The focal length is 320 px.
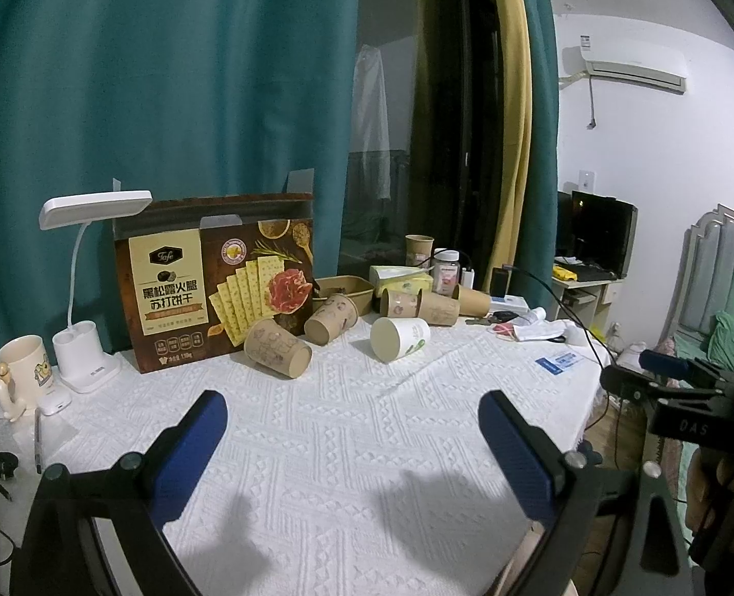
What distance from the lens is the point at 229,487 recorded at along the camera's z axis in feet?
0.816

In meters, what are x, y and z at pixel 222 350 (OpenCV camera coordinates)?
(-0.239, 0.087, 0.478)

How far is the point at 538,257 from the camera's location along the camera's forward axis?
110.4 centimetres

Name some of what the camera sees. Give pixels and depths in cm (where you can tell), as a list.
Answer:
- cracker box [217, 282]: 44.3 cm
- desk [355, 441]: 33.6 cm
- black mount [689, 415]

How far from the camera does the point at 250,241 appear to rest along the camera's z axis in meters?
0.460

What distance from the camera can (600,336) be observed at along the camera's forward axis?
1.632 metres

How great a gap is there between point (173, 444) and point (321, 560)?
0.213 meters

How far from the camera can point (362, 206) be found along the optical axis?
1493 millimetres

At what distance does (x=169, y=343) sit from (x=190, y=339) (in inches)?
1.44

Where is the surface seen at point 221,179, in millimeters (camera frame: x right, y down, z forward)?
(-271, -225, 519)

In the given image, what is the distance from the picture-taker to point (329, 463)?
30.1 centimetres

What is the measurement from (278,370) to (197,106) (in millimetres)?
472

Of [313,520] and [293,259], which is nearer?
[313,520]

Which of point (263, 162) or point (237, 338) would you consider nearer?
point (237, 338)

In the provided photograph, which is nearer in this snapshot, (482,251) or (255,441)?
(255,441)

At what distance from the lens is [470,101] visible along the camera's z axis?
42.89 inches

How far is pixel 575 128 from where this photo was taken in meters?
1.628

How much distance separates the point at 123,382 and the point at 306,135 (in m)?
0.546
